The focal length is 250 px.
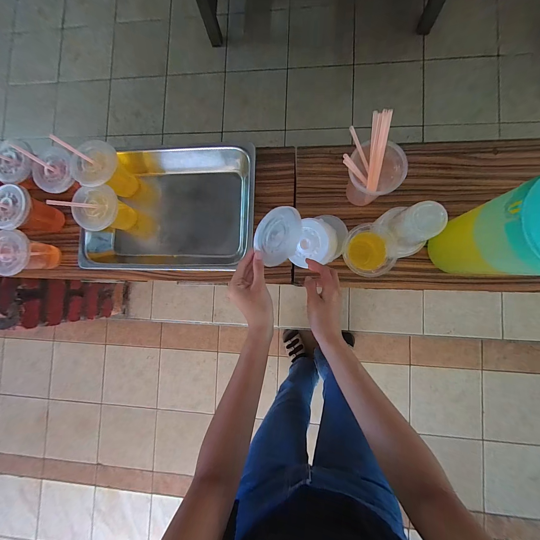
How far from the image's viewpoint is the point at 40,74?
126.1 cm

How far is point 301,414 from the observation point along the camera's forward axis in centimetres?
69.3

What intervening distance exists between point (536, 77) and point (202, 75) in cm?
144.0

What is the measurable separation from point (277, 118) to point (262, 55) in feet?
1.052

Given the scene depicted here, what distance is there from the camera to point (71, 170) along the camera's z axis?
489 mm

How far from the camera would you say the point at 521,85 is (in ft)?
3.433

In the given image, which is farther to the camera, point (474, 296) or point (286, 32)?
point (286, 32)

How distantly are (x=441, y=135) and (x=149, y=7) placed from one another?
4.857 ft

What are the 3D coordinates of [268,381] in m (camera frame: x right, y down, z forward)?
(-0.005, 0.517, 1.176)

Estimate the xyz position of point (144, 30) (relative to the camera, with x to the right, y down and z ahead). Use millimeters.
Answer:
(-609, -1160, 1234)

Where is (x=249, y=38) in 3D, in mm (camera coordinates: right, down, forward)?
(-98, -1092, 1199)

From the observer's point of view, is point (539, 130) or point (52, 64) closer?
point (539, 130)

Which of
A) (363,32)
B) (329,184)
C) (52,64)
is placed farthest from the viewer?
(52,64)

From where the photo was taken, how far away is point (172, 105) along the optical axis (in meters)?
1.219

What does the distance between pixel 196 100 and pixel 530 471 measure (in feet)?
7.129

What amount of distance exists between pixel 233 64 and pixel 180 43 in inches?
11.58

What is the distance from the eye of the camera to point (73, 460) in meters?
1.199

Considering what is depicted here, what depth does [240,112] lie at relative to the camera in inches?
46.60

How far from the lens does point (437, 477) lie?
0.940 feet

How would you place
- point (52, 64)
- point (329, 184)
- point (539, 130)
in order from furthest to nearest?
point (52, 64) → point (539, 130) → point (329, 184)

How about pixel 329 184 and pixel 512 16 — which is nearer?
pixel 329 184

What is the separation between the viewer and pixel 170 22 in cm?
122.7

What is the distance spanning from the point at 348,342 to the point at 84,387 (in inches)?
50.58
